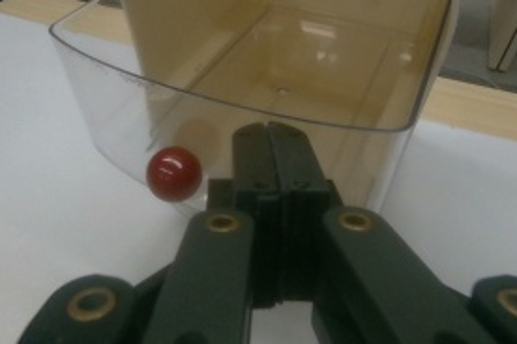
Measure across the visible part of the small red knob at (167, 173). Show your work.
Actual size ≈ 2.0 cm
Endpoints: (147, 173), (201, 173)
Apparent size = 201 − 147 = 54 px
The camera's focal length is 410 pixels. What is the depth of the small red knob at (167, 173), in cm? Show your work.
Distance from the camera = focal length × actual size ÷ apparent size = 410 × 2.0 ÷ 54 = 15.2 cm
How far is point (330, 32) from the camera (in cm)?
29.8
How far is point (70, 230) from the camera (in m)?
0.28
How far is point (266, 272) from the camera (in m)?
0.08
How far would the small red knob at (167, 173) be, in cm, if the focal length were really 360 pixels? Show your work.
Distance from the camera = focal length × actual size ÷ apparent size = 360 × 2.0 ÷ 54 = 13.3 cm
